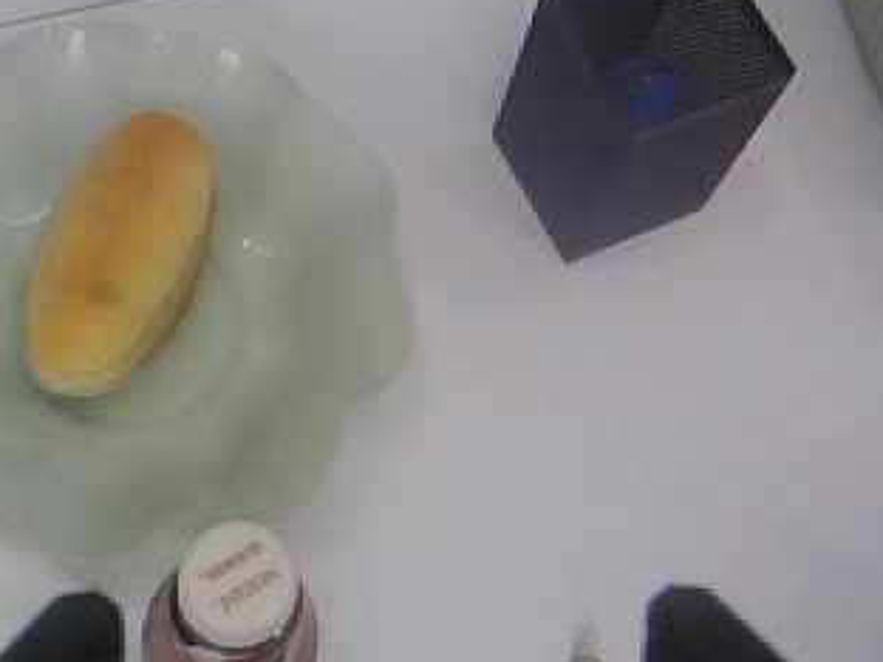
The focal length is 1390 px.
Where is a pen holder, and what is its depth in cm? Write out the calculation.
Position in the image: (649, 74)
Endpoints: (507, 162), (760, 17)
Size in the image = √((760 - 507)² + (162 - 17)²) = 292 px
Real size ≈ 12.3 cm
Distance from the camera = focal length · real size / size in the image = 1390 · 12.3 / 292 = 58.6 cm
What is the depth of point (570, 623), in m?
0.534
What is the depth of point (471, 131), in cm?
61.5
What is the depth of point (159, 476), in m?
0.533
